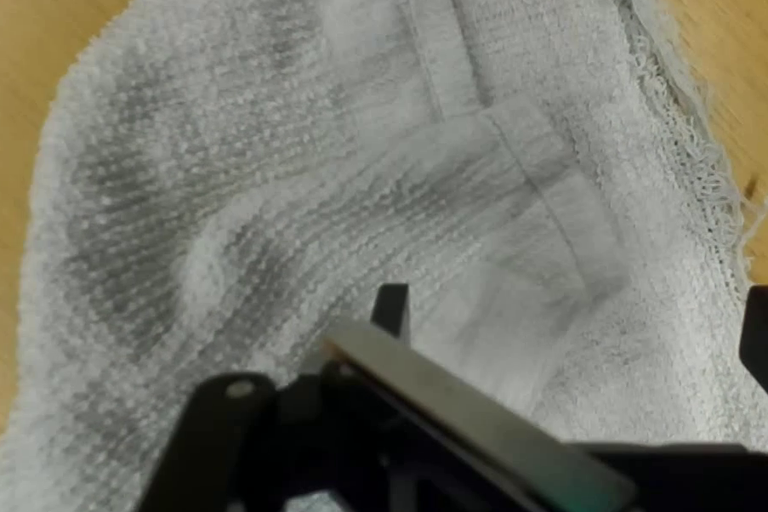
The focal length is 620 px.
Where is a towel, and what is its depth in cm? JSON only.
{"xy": [377, 103], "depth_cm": 20.2}
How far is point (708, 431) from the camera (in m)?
0.21
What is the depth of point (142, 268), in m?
0.18
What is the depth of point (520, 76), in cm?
20.1
